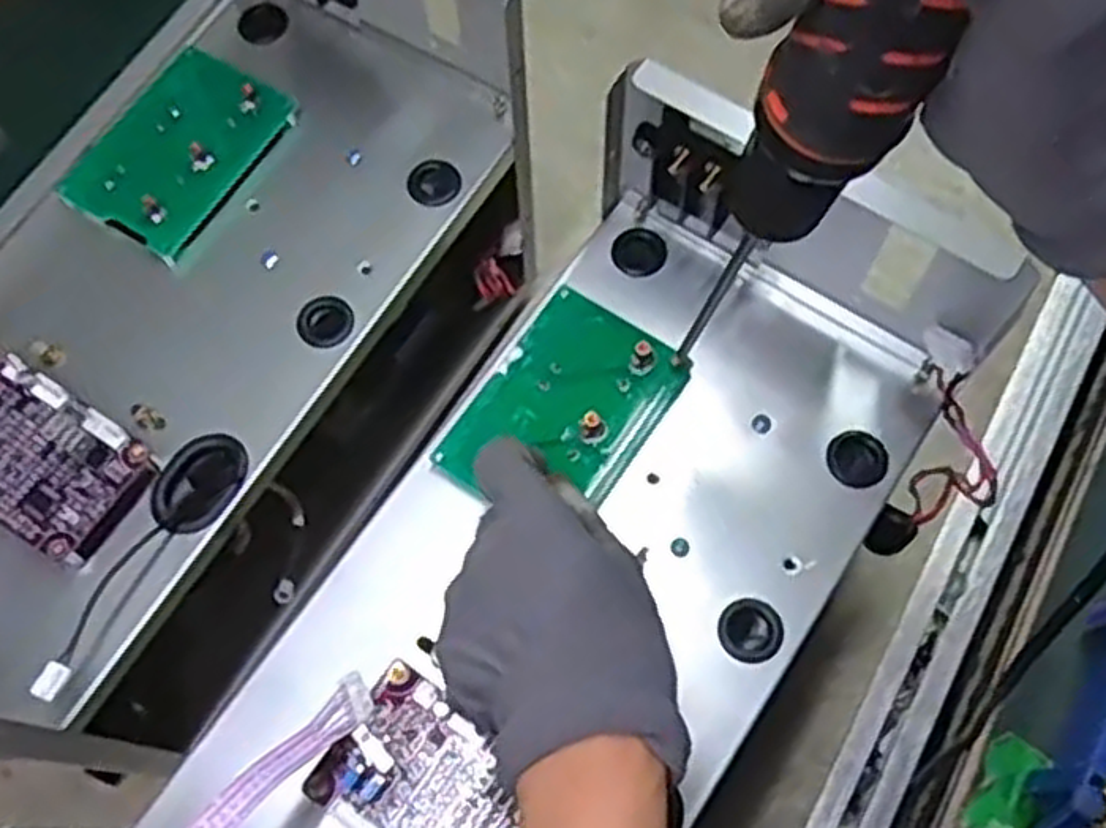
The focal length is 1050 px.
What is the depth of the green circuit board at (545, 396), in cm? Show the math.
Opposite edges: (606, 309), (473, 494)
Real span ≈ 10.1 cm
Span in pixels = √((606 − 473)² + (494 − 309)²) = 228 px
Depth = focal length × real span ÷ span in pixels = 1050 × 10.1 ÷ 228 = 46.5 cm
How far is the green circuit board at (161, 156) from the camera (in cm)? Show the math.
Opposite edges: (244, 74), (112, 227)
Real span ≈ 10.0 cm
Span in pixels = √((244 − 112)² + (227 − 74)²) = 202 px
Depth = focal length × real span ÷ span in pixels = 1050 × 10.0 ÷ 202 = 52.0 cm
